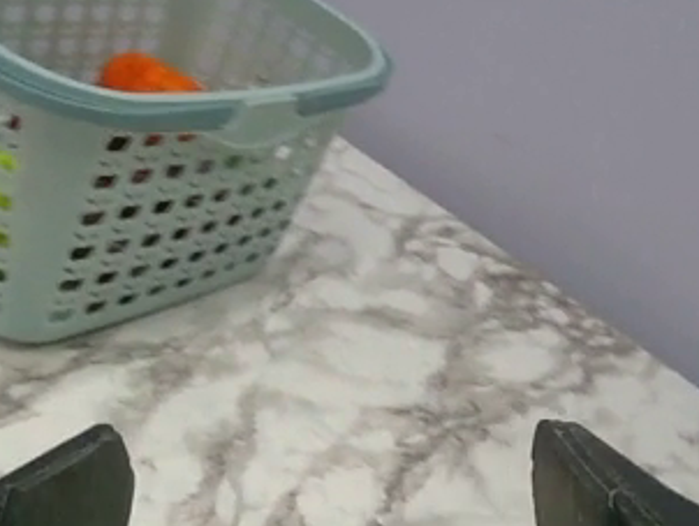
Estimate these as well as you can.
> which one closer to camera, the surface at <105, 77> or the surface at <167, 263>?
The surface at <167, 263>
> which one closer to camera, the surface at <135, 332> or the surface at <517, 147>?
The surface at <135, 332>
> which one closer to camera, the surface at <417, 469> or the surface at <517, 297>?
The surface at <417, 469>
> What's the z-distance of the surface at <510, 100> from the camera (cm)?
84.0 cm
> Let me check the distance from the surface at <517, 297> to the surface at <135, 332>. (Unit: cm)
35.0 cm
